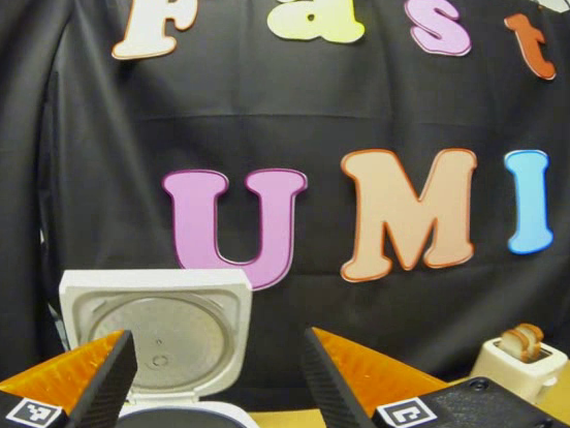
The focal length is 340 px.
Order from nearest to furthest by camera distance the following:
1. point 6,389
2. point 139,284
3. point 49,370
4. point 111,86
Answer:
point 6,389 < point 49,370 < point 139,284 < point 111,86

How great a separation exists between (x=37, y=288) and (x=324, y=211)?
2.183ft

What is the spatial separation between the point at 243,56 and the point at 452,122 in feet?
1.859

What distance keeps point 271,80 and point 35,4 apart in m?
0.676

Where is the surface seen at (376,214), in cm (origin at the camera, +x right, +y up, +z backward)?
(20.5, -0.4, -72.0)

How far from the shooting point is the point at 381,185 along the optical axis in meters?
0.721

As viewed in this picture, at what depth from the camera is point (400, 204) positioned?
72.8 centimetres

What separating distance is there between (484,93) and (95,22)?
114.2 cm

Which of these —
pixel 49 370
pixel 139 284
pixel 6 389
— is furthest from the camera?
pixel 139 284

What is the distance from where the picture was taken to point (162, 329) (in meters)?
0.371

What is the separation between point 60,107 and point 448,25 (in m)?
1.126

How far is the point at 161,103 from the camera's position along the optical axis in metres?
0.686

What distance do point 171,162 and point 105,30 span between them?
49.8 centimetres

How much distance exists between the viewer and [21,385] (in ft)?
0.228

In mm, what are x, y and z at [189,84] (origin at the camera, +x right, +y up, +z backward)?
(-216, 344, -692)

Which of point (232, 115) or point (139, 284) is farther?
point (232, 115)

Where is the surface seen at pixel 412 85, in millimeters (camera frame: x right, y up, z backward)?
(340, 357, -742)

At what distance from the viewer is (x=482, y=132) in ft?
2.508

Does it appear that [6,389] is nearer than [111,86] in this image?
Yes

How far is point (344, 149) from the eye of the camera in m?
0.718

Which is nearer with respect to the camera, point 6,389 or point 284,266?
point 6,389

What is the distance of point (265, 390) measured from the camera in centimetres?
73.8

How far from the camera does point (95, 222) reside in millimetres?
661
